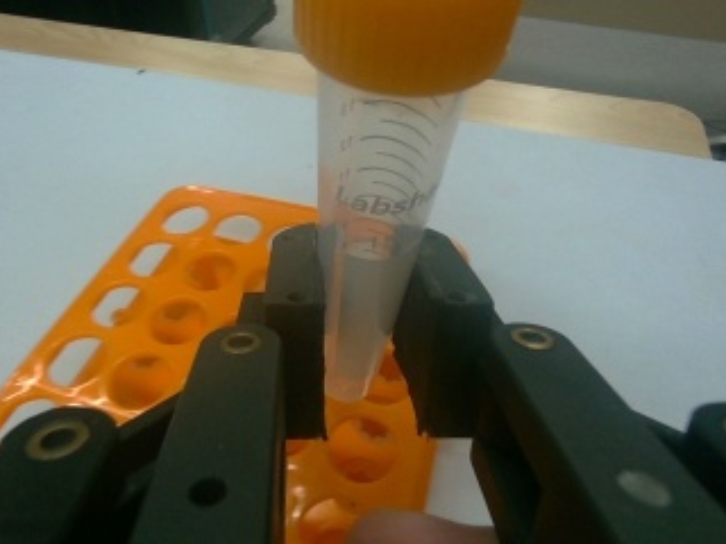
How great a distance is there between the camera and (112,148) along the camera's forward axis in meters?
0.30

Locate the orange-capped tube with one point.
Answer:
(384, 214)

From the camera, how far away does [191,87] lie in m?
0.35

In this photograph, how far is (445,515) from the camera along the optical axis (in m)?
0.17

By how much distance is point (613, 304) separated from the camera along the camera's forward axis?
0.23 metres

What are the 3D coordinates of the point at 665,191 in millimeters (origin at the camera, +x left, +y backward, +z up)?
(-163, -280, 44)

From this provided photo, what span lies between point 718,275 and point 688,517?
23.6 cm

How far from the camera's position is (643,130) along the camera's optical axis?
35.7cm

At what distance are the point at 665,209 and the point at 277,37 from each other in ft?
6.38

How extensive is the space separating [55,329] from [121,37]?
0.41 metres

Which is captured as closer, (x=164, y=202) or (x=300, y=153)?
(x=164, y=202)

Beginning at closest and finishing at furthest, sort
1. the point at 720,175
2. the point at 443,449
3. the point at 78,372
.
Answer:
the point at 78,372 < the point at 443,449 < the point at 720,175

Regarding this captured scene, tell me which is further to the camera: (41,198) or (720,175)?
(720,175)

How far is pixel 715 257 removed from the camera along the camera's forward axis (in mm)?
247

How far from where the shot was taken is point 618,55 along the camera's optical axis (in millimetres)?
1804

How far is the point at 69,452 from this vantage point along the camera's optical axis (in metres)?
0.06

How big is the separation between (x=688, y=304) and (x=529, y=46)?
1.87 m

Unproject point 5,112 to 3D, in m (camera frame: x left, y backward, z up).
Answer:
(0.249, -0.322, 0.112)
